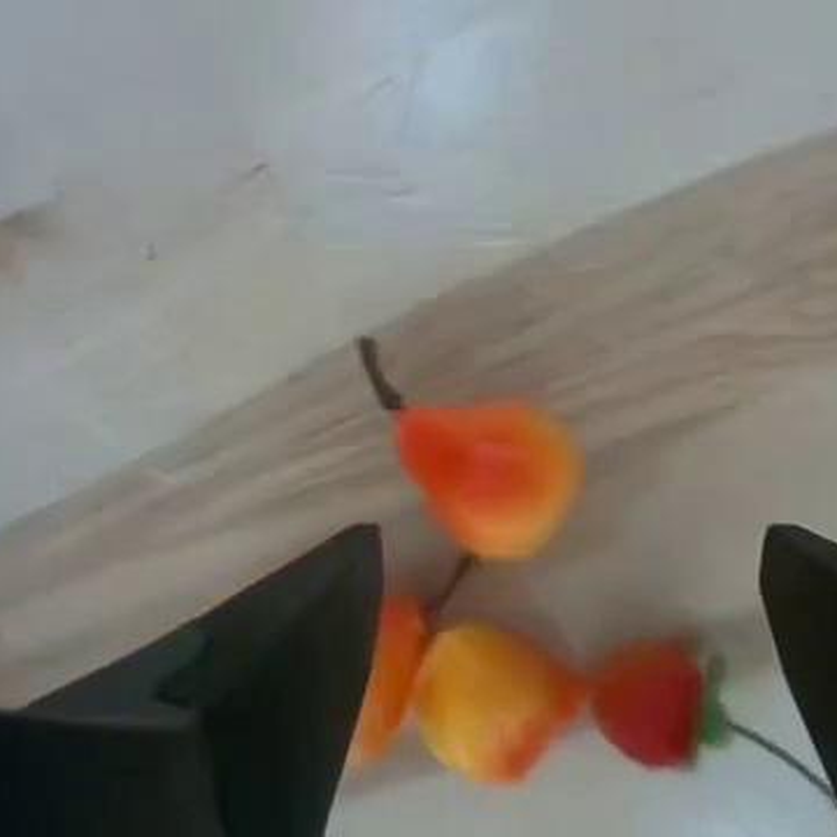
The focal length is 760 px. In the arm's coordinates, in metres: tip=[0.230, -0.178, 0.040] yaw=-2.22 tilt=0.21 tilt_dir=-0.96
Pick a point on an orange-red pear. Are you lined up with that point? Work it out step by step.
Orange-red pear: pixel (489, 473)
Where the gripper would land: (559, 502)
Offset right in the picture ~ -0.013 m
Offset up in the picture ~ 0.006 m
Picture right, in the arm's axes = (cos(yaw), sin(yaw)) = (cos(-2.22), sin(-2.22)) = (-0.605, -0.797)
Picture up, in the arm's axes = (-sin(yaw), cos(yaw)) = (0.797, -0.605)
Move = offset right * picture right + offset up * picture up = -0.013 * (-0.605, -0.797) + 0.006 * (0.797, -0.605) = (0.013, 0.007) m
New position = tip + move = (0.230, -0.178) + (0.013, 0.007) = (0.243, -0.171) m
Length of the move = sqrt(0.013**2 + 0.007**2) = 0.015 m
Lined up (within 0.02 m)? 0.015 < 0.02, so yes
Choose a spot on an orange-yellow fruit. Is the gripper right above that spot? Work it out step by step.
Orange-yellow fruit: pixel (477, 698)
Where the gripper would land: (559, 502)
Offset right in the picture ~ -0.016 m
Offset up in the picture ~ -0.038 m
Picture right, in the arm's axes = (cos(yaw), sin(yaw)) = (cos(-2.22), sin(-2.22)) = (-0.605, -0.797)
Picture up, in the arm's axes = (-sin(yaw), cos(yaw)) = (0.797, -0.605)
Move = offset right * picture right + offset up * picture up = -0.016 * (-0.605, -0.797) + (-0.038) * (0.797, -0.605) = (-0.021, 0.036) m
New position = tip + move = (0.230, -0.178) + (-0.021, 0.036) = (0.209, -0.142) m
Length of the move = sqrt((-0.021)**2 + 0.036**2) = 0.042 m
Lined up (within 0.02 m)? 0.042 >= 0.02, so no
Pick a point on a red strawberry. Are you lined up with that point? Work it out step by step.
Red strawberry: pixel (652, 703)
Where the gripper would land: (559, 502)
Offset right in the picture ~ 0.019 m
Offset up in the picture ~ -0.043 m
Picture right, in the arm's axes = (cos(yaw), sin(yaw)) = (cos(-2.22), sin(-2.22)) = (-0.605, -0.797)
Picture up, in the arm's axes = (-sin(yaw), cos(yaw)) = (0.797, -0.605)
Move = offset right * picture right + offset up * picture up = 0.019 * (-0.605, -0.797) + (-0.043) * (0.797, -0.605) = (-0.046, 0.011) m
New position = tip + move = (0.230, -0.178) + (-0.046, 0.011) = (0.184, -0.167) m
Length of the move = sqrt((-0.046)**2 + 0.011**2) = 0.047 m
Lined up (within 0.02 m)? 0.047 >= 0.02, so no
